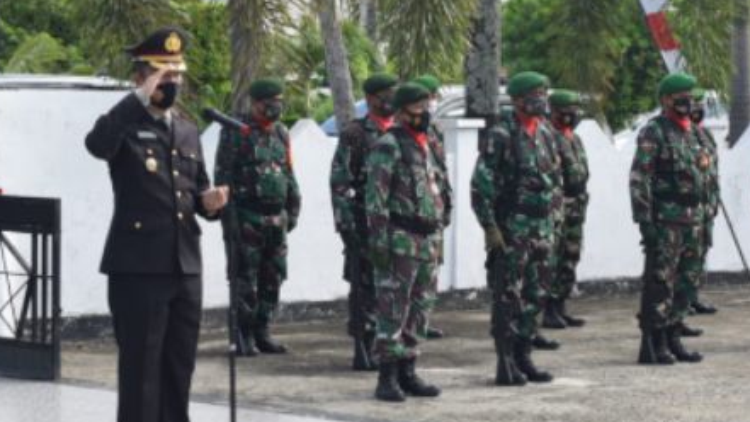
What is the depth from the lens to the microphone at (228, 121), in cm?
809.4
